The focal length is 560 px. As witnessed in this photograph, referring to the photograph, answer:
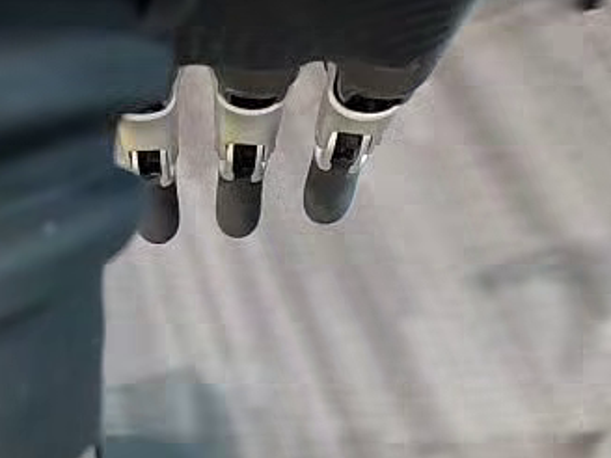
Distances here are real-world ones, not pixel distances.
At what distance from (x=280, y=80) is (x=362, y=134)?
3.3cm

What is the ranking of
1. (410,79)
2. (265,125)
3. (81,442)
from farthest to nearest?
(265,125), (410,79), (81,442)

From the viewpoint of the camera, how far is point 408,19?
3.03 inches

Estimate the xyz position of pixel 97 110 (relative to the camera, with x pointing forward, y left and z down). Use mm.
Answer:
(60, 23, -13)

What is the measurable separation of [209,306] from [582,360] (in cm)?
39.5

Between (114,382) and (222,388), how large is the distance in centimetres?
16.6

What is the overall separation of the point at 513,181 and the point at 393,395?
25.0 cm

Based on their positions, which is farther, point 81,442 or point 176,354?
point 176,354

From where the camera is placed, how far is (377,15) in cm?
7.5

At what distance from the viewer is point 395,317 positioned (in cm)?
62.2

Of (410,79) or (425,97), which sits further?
(425,97)

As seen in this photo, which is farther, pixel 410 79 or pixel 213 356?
pixel 213 356

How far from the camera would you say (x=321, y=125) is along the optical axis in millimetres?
145

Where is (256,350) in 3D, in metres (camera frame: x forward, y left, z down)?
(0.664, 0.059, 0.145)

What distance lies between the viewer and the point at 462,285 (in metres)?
0.61

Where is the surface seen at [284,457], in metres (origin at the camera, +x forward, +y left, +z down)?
(0.618, 0.024, 0.253)

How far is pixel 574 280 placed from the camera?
57.8 centimetres

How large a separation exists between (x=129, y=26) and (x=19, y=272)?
0.03m

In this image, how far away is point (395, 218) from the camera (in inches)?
25.70

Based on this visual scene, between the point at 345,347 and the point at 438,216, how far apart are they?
0.17 m

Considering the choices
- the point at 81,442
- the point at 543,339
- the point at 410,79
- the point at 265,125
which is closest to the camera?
the point at 81,442

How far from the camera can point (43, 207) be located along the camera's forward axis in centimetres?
5.7

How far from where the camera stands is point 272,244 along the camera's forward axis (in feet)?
2.28
